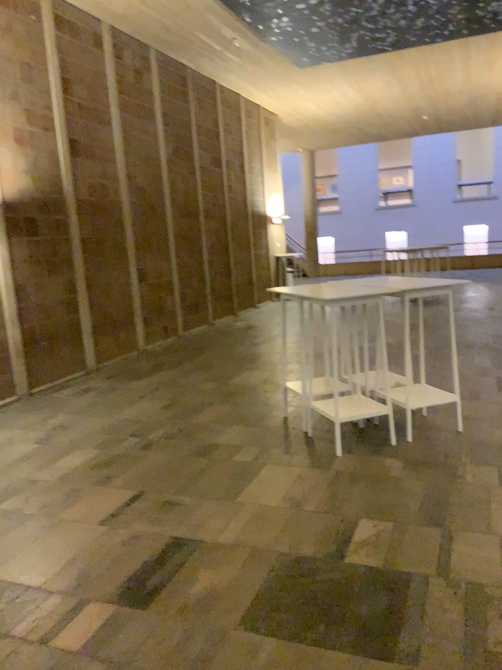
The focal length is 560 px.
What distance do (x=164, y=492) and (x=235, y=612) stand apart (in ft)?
4.44

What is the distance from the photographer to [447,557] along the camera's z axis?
106 inches

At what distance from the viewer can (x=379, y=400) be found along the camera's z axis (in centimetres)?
456

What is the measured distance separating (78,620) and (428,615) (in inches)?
59.7

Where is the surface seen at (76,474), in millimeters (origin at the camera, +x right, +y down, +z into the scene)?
(-1277, 1071, 4074)

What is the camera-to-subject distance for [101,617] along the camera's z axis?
2.45 metres

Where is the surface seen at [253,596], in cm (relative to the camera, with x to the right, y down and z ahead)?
(2, 122, 252)

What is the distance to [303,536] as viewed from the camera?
9.82ft

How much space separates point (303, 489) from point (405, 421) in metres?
1.40

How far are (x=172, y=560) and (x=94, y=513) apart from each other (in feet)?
2.68

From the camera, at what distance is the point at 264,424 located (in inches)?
189

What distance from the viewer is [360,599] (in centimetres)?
245

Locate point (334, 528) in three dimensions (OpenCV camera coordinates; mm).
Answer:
(466, 1104, 3051)

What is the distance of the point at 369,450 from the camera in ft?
13.6

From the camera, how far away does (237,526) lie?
316cm

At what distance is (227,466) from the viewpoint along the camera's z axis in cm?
403
